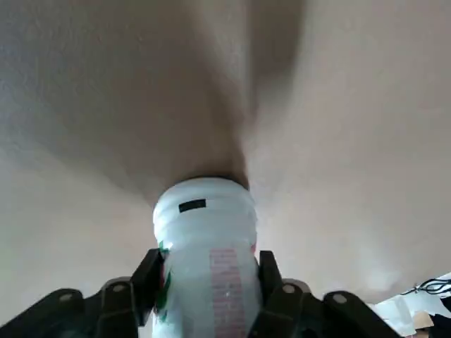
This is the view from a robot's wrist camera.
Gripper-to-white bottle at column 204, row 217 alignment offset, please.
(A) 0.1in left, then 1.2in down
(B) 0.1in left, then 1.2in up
(B) 0.1in left, then 1.2in up
